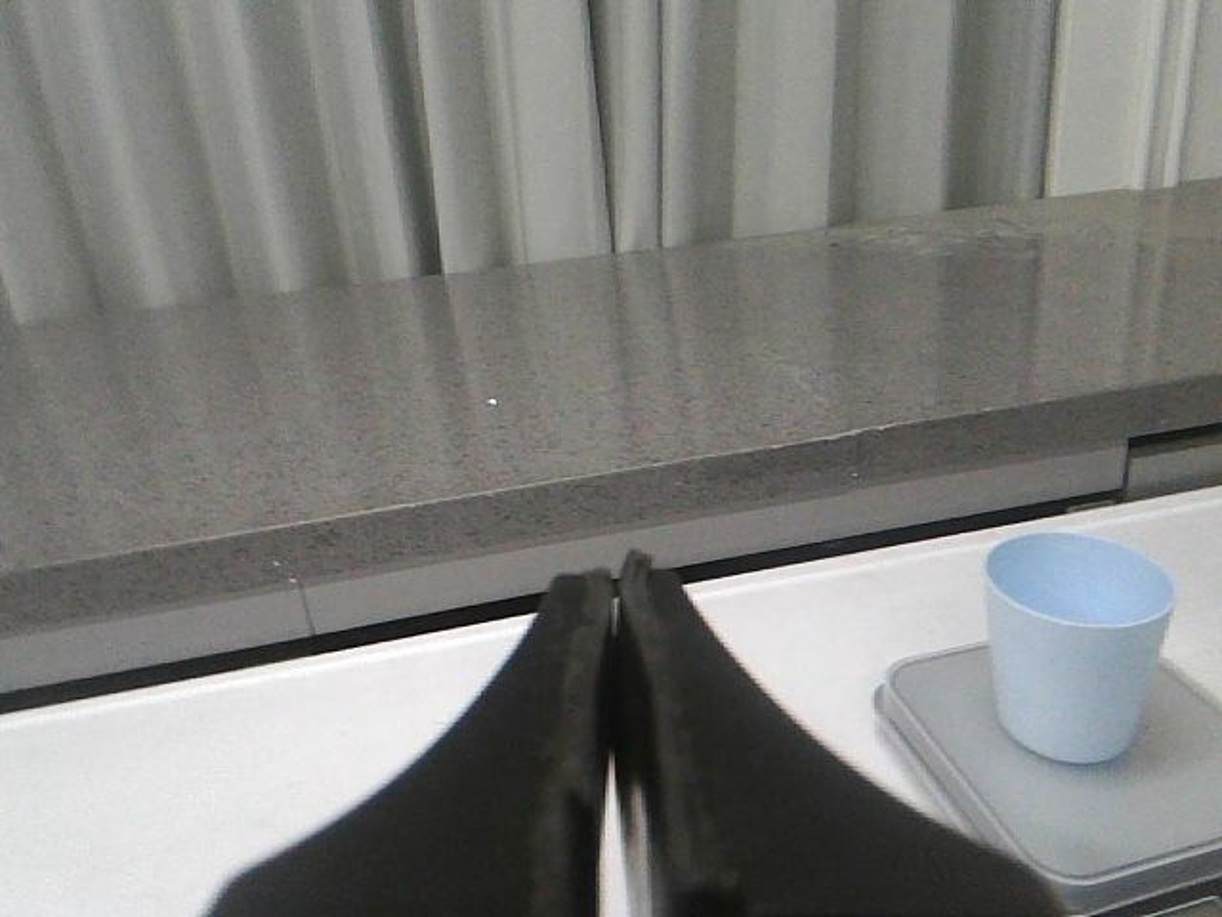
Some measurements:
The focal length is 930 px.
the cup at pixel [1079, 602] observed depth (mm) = 440
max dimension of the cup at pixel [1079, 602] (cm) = 10.0
